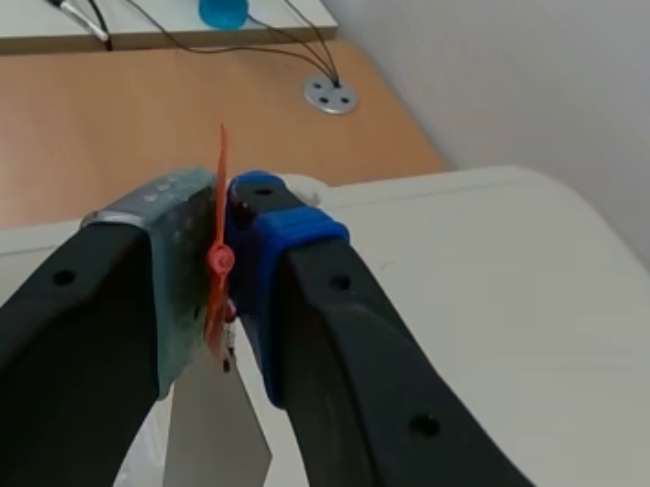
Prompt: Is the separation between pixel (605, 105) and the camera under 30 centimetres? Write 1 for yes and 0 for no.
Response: 0

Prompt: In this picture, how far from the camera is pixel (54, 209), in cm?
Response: Approx. 70.3 centimetres

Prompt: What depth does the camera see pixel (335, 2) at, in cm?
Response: Approx. 107.7 centimetres

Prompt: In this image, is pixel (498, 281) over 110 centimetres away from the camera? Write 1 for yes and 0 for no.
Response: 0

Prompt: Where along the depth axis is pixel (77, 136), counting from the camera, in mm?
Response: Approx. 775 millimetres

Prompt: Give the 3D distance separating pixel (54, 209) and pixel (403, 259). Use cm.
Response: Approx. 39.4 centimetres

